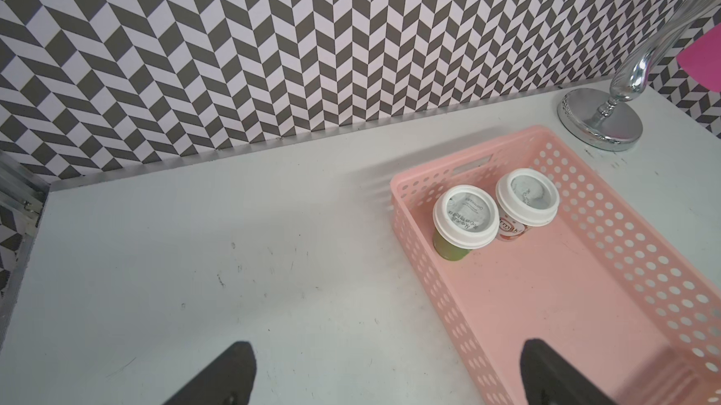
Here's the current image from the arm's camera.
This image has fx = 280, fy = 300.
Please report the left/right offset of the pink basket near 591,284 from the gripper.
Right: 11.1 inches.
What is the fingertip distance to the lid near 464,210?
9.9 inches.
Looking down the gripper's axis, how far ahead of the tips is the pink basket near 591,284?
8.1 inches.
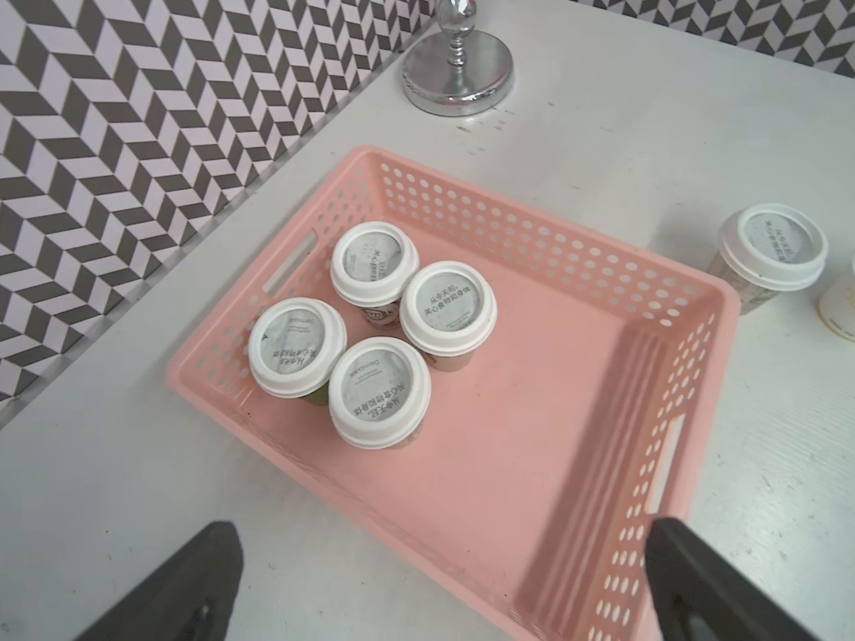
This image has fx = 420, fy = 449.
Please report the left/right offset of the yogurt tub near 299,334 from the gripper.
Left: 3.5 inches.
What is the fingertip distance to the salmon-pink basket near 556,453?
10.6 inches.
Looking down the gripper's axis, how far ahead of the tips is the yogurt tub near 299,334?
8.2 inches.
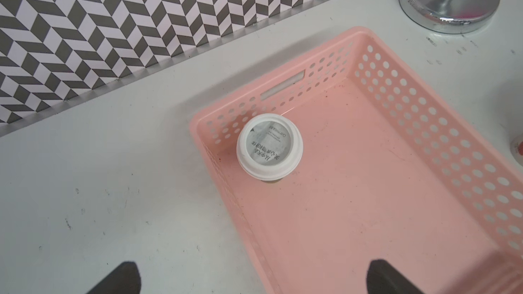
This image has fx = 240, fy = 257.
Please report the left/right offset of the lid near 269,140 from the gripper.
Right: 1.3 inches.
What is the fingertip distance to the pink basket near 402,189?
11.4 inches.
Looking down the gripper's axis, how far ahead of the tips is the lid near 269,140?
6.7 inches.
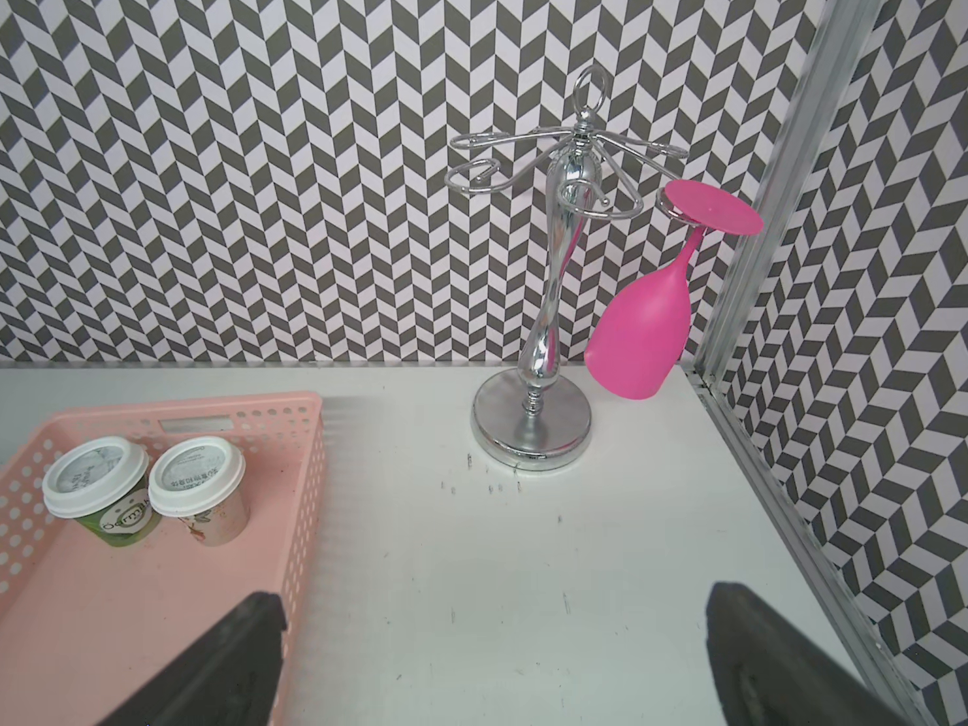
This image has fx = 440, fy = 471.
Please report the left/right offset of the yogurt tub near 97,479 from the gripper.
Left: 12.5 inches.
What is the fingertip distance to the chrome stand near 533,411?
17.3 inches.
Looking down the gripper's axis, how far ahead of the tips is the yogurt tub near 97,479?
8.7 inches.
